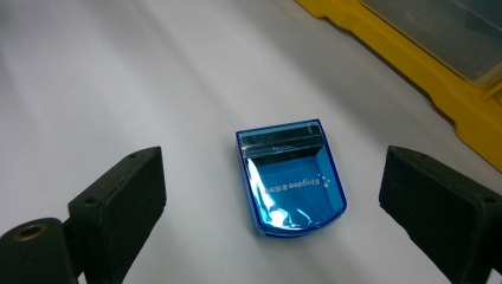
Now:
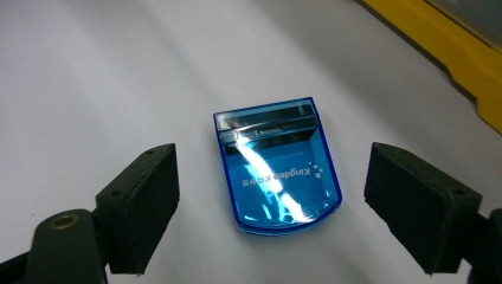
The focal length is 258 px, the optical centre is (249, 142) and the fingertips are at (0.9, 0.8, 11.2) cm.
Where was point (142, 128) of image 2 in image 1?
[169, 143]
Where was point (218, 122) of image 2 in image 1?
[240, 139]
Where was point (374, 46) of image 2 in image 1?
[369, 76]
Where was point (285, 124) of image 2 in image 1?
[297, 142]
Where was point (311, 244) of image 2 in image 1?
[319, 246]
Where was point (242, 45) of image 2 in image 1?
[255, 72]
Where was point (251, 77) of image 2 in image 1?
[264, 101]
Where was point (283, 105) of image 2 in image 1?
[295, 126]
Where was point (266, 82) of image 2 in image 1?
[278, 105]
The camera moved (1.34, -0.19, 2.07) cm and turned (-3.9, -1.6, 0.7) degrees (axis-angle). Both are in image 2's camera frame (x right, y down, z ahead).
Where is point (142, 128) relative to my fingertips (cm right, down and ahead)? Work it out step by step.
Match in image 1: (169, 143)
Lens distortion: small
With the camera's turn undone = (169, 143) rotated by (3.9, 1.6, -0.7) degrees = (177, 126)
Shift in x = 177 - 142 = 35 px
Pixels from centre = 177 - 249 = -72 px
Depth = (focal length × move right - pixels from centre × move ahead) / shift = (258 × 1.34 - (-72) × 2.07) / 35 = (345.72 - (-149.04)) / 35 = 494.76 / 35 = 14.1 cm
Right of the camera = (x - centre x) × depth / focal length = (142 - 249) × 14.1 / 258 = -5.8 cm
Down from the camera = (y - centre y) × depth / focal length = (128 - 142) × 14.1 / 258 = -0.8 cm
Offset = (right, down, depth) - fingertips = (-5.8, -0.8, 14.1) - (0.9, 0.8, 11.2) = (-6.7, -1.6, 2.9) cm
Between the fingers? no
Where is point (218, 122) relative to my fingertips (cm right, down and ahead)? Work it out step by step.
Match in image 1: (240, 139)
Lens distortion: small
With the camera's turn undone = (240, 139) rotated by (3.9, 1.6, -0.7) degrees = (247, 121)
Shift in x = 247 - 218 = 29 px
Pixels from centre = 247 - 249 = -2 px
Depth = (focal length × move right - pixels from centre × move ahead) / shift = (258 × 1.34 - (-2) × 2.07) / 29 = (345.72 - (-4.14)) / 29 = 349.86 / 29 = 12.1 cm
Right of the camera = (x - centre x) × depth / focal length = (218 - 249) × 12.1 / 258 = -1.5 cm
Down from the camera = (y - centre y) × depth / focal length = (122 - 142) × 12.1 / 258 = -0.9 cm
Offset = (right, down, depth) - fingertips = (-1.5, -0.9, 12.1) - (0.9, 0.8, 11.2) = (-2.4, -1.7, 0.9) cm
Between the fingers? maybe
